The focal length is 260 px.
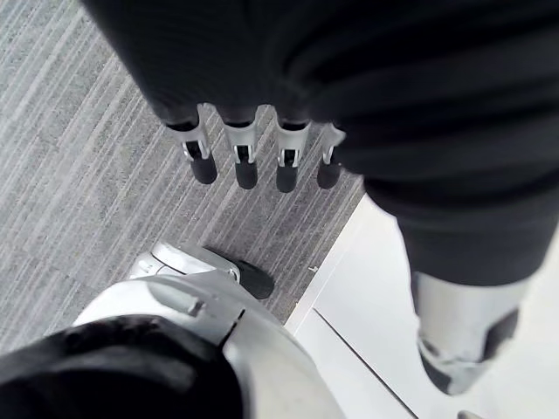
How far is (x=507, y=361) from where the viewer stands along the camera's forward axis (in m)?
0.200

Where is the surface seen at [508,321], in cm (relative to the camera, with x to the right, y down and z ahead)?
(7.5, 3.6, 9.1)

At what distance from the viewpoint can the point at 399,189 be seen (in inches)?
2.65

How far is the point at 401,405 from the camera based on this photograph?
0.257m

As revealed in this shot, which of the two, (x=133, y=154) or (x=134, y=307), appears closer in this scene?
(x=134, y=307)

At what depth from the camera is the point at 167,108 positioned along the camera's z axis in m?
0.092

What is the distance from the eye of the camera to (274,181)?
607 millimetres

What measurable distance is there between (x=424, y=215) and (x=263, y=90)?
5.4 centimetres

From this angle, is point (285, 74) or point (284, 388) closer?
point (285, 74)

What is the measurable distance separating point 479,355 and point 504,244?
2.48 inches

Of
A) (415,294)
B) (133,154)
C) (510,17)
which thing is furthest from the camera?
(133,154)

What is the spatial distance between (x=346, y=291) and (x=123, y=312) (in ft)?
1.285

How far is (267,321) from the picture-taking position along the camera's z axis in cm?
15.3

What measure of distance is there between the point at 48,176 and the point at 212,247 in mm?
354

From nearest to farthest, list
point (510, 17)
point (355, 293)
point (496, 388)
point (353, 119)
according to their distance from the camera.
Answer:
point (510, 17) → point (353, 119) → point (496, 388) → point (355, 293)

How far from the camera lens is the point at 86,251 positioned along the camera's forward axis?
21.72 inches

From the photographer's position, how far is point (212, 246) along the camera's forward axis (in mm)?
586

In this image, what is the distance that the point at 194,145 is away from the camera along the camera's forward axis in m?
0.139

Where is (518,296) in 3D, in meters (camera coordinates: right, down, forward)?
(0.070, 0.024, 0.082)

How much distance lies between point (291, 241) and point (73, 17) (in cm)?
64.9

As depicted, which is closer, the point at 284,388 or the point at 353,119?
the point at 353,119

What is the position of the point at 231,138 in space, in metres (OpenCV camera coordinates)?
(-0.032, -0.045, 0.153)

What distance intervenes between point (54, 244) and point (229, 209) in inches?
14.01
